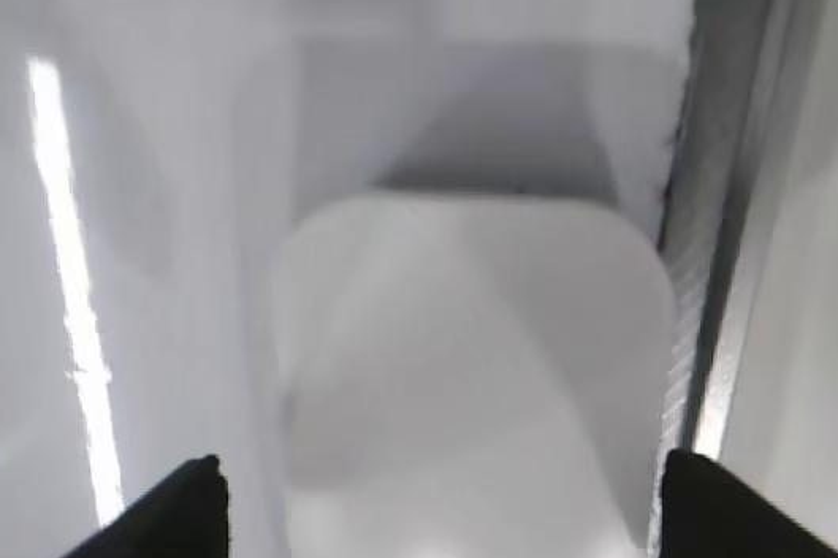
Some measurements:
distance from fingertips to the eraser at (460, 341) (cm) ... 2.6
